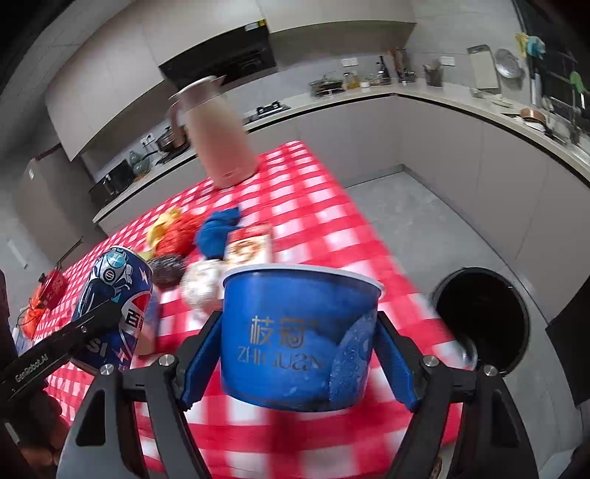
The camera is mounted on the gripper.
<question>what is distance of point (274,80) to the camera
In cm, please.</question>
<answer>164</answer>
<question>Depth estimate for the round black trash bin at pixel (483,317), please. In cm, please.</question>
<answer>39</answer>
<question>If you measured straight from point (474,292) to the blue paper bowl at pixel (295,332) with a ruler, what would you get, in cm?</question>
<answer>52</answer>
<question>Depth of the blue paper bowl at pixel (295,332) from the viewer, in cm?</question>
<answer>8</answer>
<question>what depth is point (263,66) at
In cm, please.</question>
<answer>150</answer>
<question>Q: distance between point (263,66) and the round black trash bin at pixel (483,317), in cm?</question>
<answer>227</answer>
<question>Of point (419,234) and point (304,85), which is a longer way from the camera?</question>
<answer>point (304,85)</answer>
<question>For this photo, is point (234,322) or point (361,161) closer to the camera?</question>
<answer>point (234,322)</answer>
